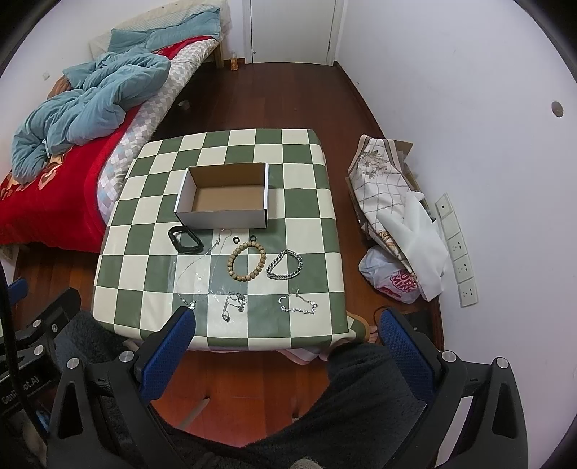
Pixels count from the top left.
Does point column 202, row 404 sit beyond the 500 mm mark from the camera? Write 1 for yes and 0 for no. 1
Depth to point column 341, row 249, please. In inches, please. 37.2 in
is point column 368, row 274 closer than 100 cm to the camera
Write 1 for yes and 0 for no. 1
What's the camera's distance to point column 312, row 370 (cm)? 73.6 cm
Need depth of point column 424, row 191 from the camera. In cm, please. 86.6 cm
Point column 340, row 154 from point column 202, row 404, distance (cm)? 138.5 cm
